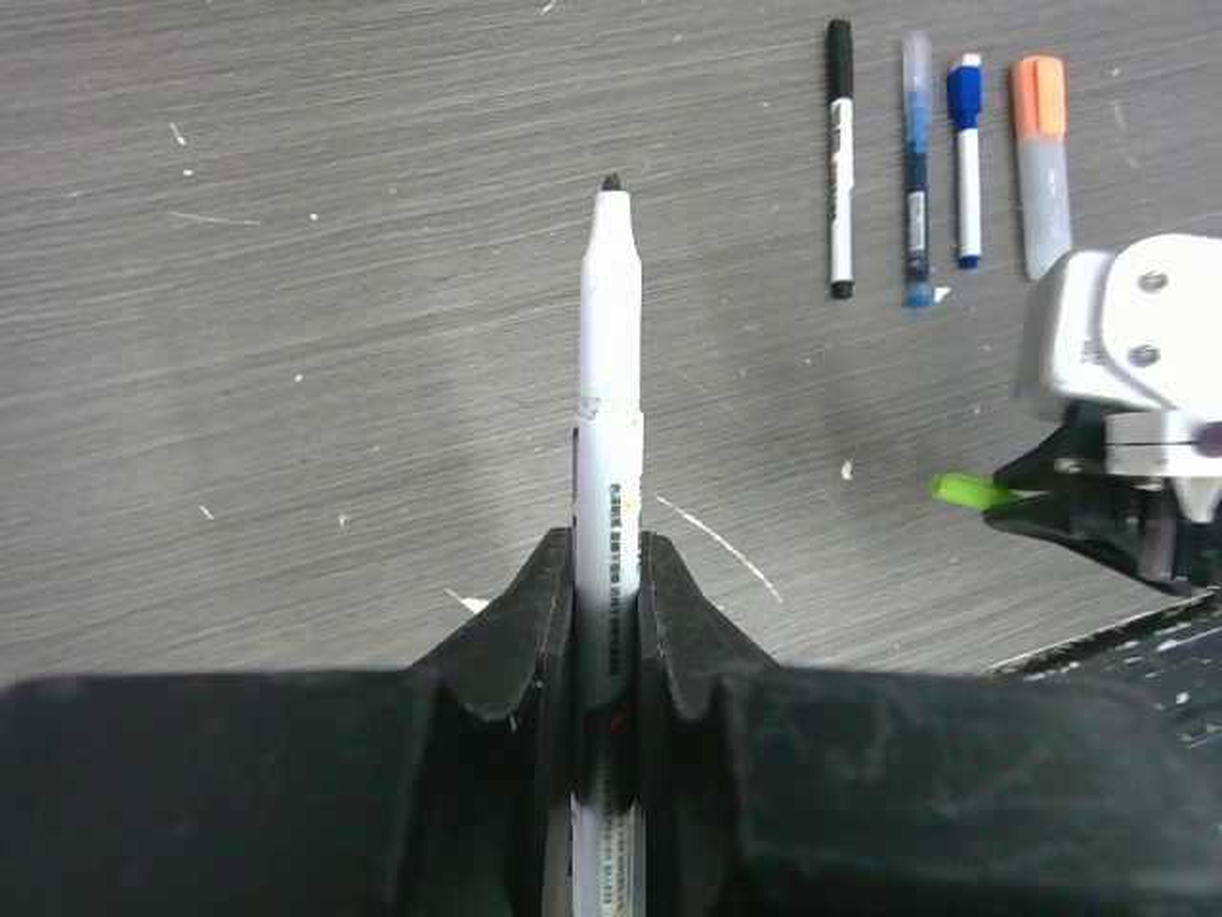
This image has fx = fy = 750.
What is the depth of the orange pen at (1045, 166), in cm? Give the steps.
Real size ≈ 2.3 cm
Endpoints: (1018, 168), (1065, 166)
Size in pixels = sqrt((1065 - 1018)^2 + (168 - 166)^2) = 47 px
Distance from the camera = focal length * real size / size in pixels = 750 * 2.3 / 47 = 36.7 cm
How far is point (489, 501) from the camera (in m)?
0.34
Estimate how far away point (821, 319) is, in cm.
37.1
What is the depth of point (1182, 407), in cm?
17.6
